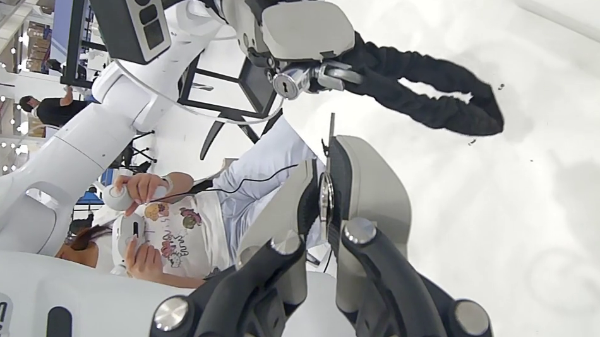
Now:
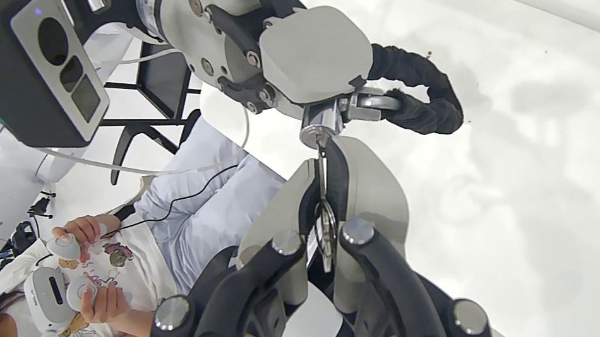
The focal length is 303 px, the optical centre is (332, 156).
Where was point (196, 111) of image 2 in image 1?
[280, 110]
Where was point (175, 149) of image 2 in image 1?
[256, 139]
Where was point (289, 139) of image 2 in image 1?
hidden
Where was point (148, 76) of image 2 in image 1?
[248, 74]
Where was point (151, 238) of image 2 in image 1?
[218, 210]
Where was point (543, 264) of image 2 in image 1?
[584, 329]
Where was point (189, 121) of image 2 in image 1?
[272, 117]
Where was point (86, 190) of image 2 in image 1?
[181, 162]
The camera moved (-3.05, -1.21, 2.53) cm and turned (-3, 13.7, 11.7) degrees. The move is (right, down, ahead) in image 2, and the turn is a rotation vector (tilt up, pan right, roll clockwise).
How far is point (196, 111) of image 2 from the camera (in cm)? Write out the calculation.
Match in image 1: (280, 110)
Lens distortion: small
With the camera's turn undone = (280, 110) rotated by (3, -13.7, -11.7) degrees = (189, 110)
Parallax in x = 189 - 196 = -7 px, too small to triangulate
Depth by eye ≈ 96.6 cm
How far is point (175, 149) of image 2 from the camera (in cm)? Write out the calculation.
Match in image 1: (256, 139)
Lens distortion: small
With the camera's turn undone = (256, 139) rotated by (3, -13.7, -11.7) degrees = (169, 146)
Parallax in x = 169 - 175 = -6 px, too small to triangulate
Depth by eye ≈ 103.6 cm
